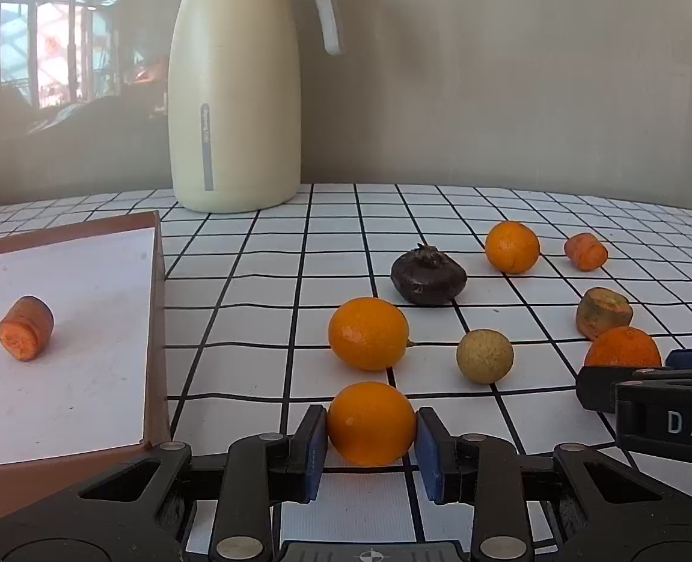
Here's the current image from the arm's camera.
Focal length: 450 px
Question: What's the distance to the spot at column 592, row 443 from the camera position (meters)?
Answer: 0.160 m

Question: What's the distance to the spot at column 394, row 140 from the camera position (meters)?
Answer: 0.525 m

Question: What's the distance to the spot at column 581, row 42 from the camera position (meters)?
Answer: 0.466 m

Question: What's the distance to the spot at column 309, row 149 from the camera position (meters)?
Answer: 0.527 m

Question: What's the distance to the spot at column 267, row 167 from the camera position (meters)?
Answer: 0.408 m

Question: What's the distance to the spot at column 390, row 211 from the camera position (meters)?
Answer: 0.424 m

